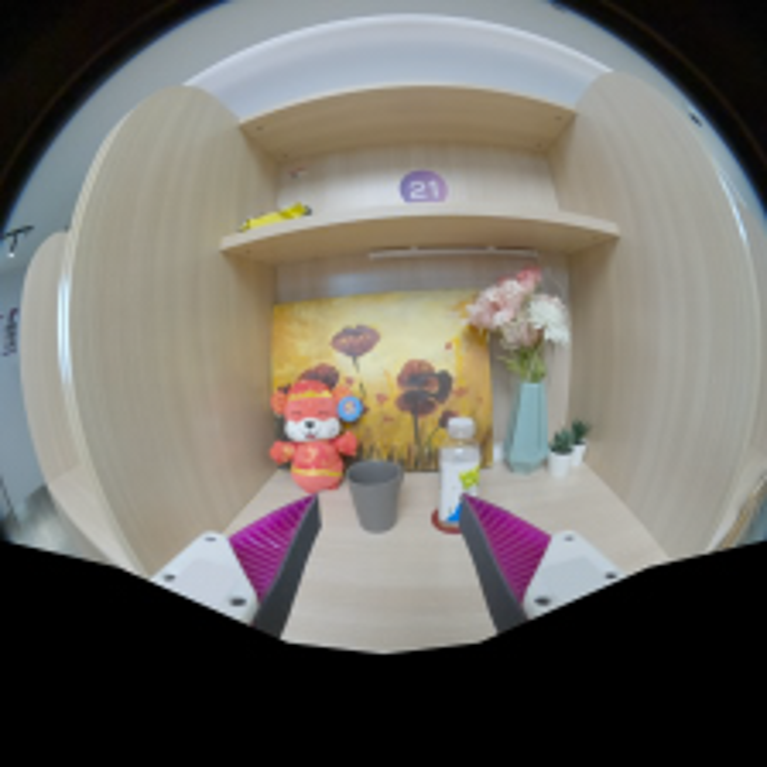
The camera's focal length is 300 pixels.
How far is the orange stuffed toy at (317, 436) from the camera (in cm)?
60.5
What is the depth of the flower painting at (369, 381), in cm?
68.6
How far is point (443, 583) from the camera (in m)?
0.326
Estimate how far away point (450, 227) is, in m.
0.480
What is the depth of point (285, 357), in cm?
68.0
